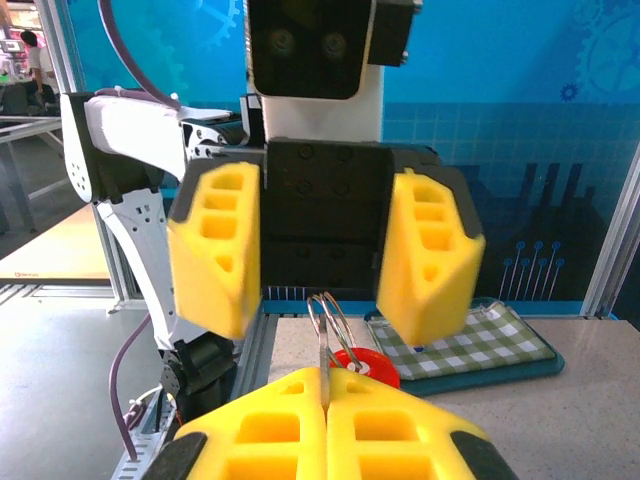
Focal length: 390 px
farther item, the point at (476, 133) vs the point at (394, 411):
The point at (476, 133).
farther item, the point at (563, 109) vs the point at (176, 126):
The point at (563, 109).
farther item, the point at (276, 319) vs the point at (461, 92):
The point at (276, 319).
